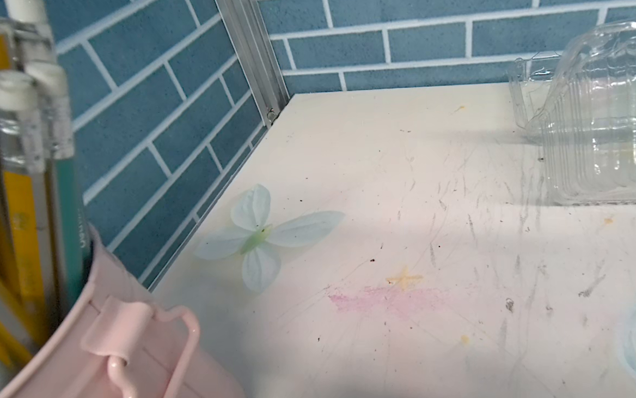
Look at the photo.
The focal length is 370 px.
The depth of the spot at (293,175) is 35 cm.
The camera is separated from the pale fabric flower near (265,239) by 29 cm.
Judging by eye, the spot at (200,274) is 28 cm from the camera.
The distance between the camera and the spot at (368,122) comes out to 39 cm.
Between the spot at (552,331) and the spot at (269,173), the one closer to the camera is the spot at (552,331).
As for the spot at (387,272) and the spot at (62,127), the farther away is the spot at (387,272).
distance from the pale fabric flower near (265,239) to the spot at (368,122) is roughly 17 cm
